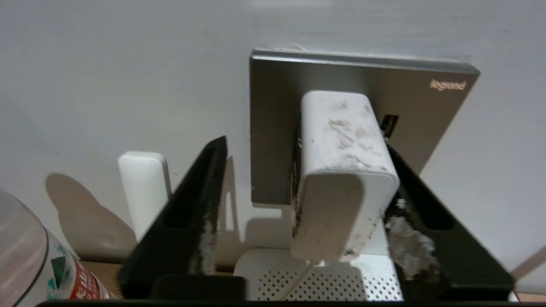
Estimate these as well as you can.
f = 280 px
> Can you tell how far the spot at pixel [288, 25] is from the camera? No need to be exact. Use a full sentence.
The estimated depth of the spot at pixel [288, 25] from the camera is 10 centimetres.
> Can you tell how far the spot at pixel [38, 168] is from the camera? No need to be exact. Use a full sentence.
The estimated depth of the spot at pixel [38, 168] from the camera is 16 centimetres.
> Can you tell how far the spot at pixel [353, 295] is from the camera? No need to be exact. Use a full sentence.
The estimated depth of the spot at pixel [353, 295] from the camera is 20 centimetres.
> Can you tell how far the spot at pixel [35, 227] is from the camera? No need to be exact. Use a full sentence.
The estimated depth of the spot at pixel [35, 227] from the camera is 11 centimetres.
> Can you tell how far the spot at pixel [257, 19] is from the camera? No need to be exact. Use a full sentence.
The estimated depth of the spot at pixel [257, 19] from the camera is 10 centimetres.
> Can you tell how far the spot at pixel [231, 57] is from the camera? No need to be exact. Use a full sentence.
The estimated depth of the spot at pixel [231, 57] from the camera is 11 centimetres.
